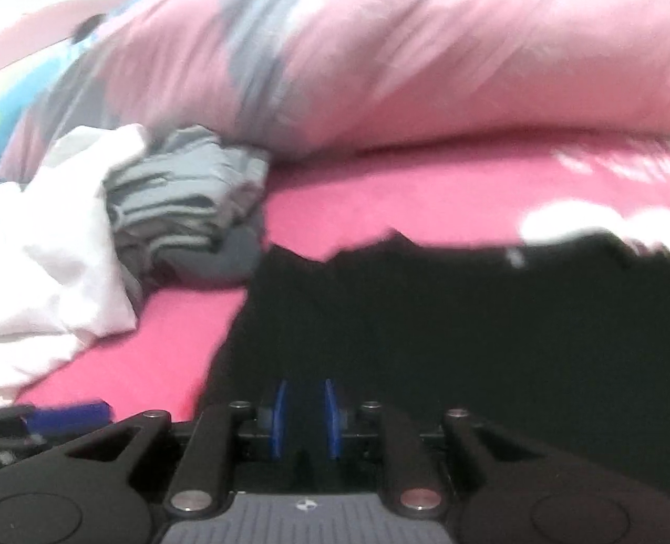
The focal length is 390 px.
Q1. Is the black cloth at (493, 343) nearer to the point the photo was taken from than the point at (447, 93)? Write 1 for yes and 0 for no.
A1. 1

Q2. camera to the point at (42, 324) distance pls
I need it in mm. Leave out the unit.
A2. 292

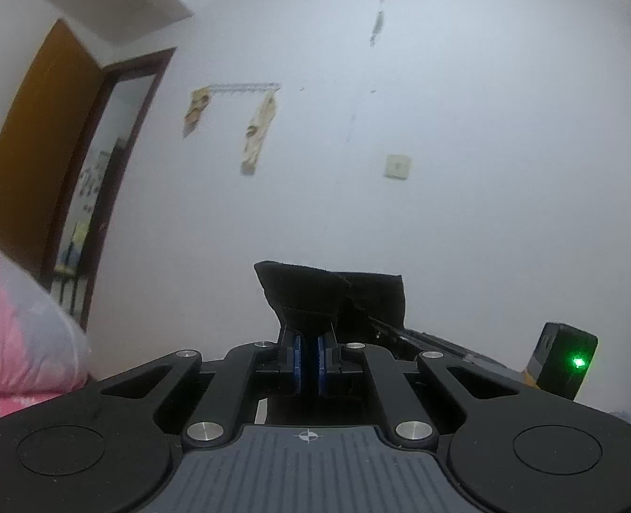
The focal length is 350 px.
Q3. camera to the point at (49, 92) distance pls
I need it in mm. Leave out the unit.
A3. 1575

